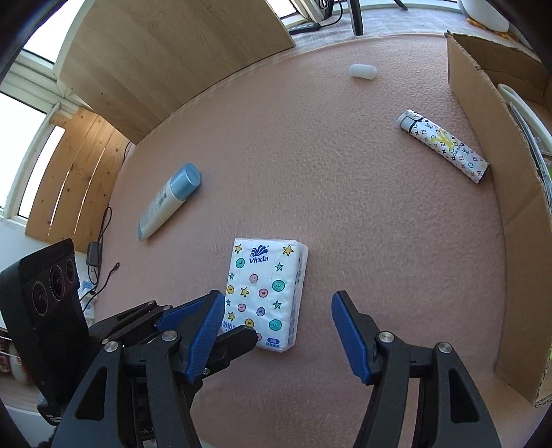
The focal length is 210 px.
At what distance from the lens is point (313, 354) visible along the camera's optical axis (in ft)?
0.432

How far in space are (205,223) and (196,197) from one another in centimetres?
4.2

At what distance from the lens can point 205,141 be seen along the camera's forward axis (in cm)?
25.7

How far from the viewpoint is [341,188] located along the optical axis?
152mm

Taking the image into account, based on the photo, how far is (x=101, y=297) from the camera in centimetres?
36.2

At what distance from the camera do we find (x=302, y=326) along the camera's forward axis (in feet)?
0.465

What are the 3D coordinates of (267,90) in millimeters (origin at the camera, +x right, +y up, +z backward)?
(-12, 189, -225)

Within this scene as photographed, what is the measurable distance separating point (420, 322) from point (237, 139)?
24.6cm

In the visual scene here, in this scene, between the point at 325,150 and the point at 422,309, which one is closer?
the point at 422,309

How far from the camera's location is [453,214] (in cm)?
10.6

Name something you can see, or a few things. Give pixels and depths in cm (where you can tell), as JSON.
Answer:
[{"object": "lotion bottle", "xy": [169, 200], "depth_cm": 22.7}, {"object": "cardboard box", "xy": [496, 165]}, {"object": "patterned lighter", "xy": [445, 144], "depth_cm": 10.6}, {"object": "small white cylinder", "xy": [362, 71], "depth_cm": 15.7}]

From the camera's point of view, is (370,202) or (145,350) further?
(370,202)

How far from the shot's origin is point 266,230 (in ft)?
0.576

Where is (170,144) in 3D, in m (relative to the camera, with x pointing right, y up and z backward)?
(-0.188, 0.164, -0.315)

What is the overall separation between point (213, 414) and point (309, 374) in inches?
4.99

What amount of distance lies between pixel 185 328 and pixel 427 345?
137mm

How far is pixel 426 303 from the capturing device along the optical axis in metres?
0.104

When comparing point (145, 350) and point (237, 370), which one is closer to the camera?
point (145, 350)
